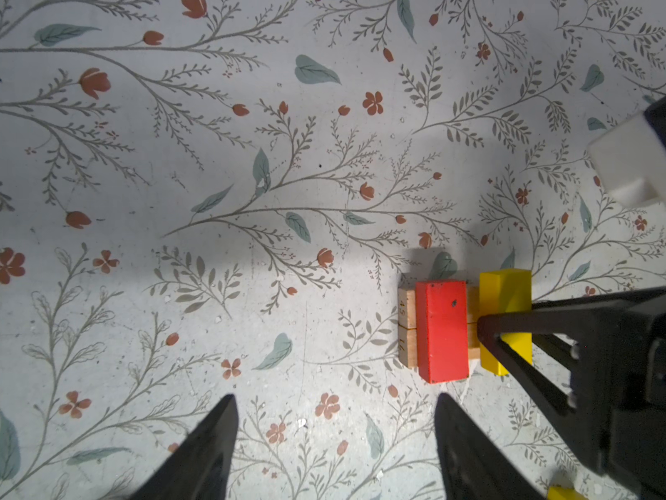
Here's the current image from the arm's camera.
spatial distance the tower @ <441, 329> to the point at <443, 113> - 0.151 m
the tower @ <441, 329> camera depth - 0.179 m
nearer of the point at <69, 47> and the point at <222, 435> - the point at <222, 435>
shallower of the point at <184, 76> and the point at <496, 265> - the point at <184, 76>
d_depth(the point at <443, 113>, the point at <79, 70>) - 0.054 m
